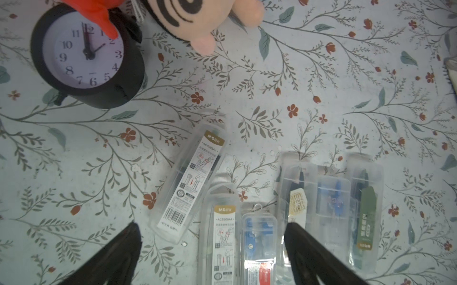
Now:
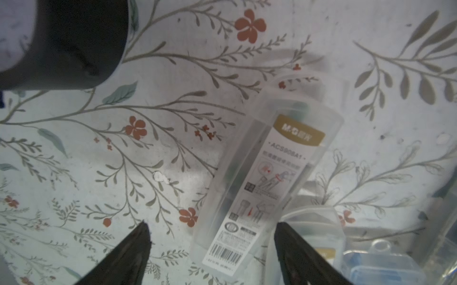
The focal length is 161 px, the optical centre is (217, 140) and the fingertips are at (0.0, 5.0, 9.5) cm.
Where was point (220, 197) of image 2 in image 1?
[176, 173]
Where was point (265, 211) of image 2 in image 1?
[199, 181]
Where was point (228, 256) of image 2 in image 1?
[176, 218]
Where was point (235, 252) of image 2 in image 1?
[181, 213]
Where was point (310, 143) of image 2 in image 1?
[219, 144]
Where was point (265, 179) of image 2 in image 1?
[200, 161]
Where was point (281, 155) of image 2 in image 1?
[207, 149]
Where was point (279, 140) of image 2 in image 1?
[206, 141]
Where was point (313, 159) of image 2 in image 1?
[221, 153]
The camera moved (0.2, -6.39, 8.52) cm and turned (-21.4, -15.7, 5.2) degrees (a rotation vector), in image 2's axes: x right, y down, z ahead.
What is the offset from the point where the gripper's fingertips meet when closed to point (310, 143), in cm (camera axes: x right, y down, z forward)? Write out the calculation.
In image 1: (219, 144)
Lens distortion: small
Without the rotation = (219, 144) rotated by (21.4, 15.7, -5.2) degrees = (264, 77)
Parallax in y = 77 - 143 = -66 px
Pixels from centre = 77 - 140 = -63 px
Depth = (focal length * move down - pixels from centre * move ahead) / parallax = (161 * (-6.39) - (-63) * 8.52) / (-66) = (-1028.79 - (-536.76)) / (-66) = -492.03 / (-66) = 7.5 cm
Right of the camera = (x - centre x) * depth / focal length = (310 - 217) * 7.5 / 161 = 4.3 cm
Down from the camera = (y - centre y) * depth / focal length = (143 - 140) * 7.5 / 161 = 0.1 cm
Offset = (right, down, depth) - fingertips = (4.3, 0.1, 7.5) - (0.0, 5.0, 9.5) = (4.3, -4.9, -2.0) cm
Would the fingertips close on that exact spot? no
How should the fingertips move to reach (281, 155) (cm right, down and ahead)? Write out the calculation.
In image 1: (207, 149)
Lens distortion: small
Without the rotation = (207, 149) rotated by (21.4, 15.7, -5.2) degrees = (251, 85)
Parallax in y = 85 - 155 = -70 px
Pixels from centre = 85 - 140 = -55 px
Depth = (focal length * move down - pixels from centre * move ahead) / parallax = (161 * (-6.39) - (-55) * 8.52) / (-70) = (-1028.79 - (-468.6)) / (-70) = -560.19 / (-70) = 8.0 cm
Right of the camera = (x - centre x) * depth / focal length = (281 - 217) * 8.0 / 161 = 3.2 cm
Down from the camera = (y - centre y) * depth / focal length = (155 - 140) * 8.0 / 161 = 0.7 cm
Offset = (right, down, depth) - fingertips = (3.2, 0.7, 8.0) - (0.0, 5.0, 9.5) = (3.2, -4.3, -1.5) cm
Would the fingertips close on that exact spot? no
